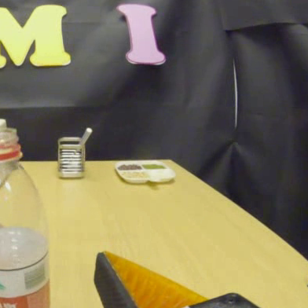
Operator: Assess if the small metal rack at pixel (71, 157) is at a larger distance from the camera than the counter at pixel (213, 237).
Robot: Yes.
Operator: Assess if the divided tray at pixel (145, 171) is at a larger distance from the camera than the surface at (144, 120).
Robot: No.
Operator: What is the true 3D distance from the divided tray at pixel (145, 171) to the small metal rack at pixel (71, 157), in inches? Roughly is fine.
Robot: Approximately 8in.
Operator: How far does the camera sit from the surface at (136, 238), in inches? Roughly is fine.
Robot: Approximately 15in.
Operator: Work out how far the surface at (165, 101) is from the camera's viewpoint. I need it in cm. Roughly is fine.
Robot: Approximately 93cm.
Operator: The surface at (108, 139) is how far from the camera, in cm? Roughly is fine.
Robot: Approximately 88cm.
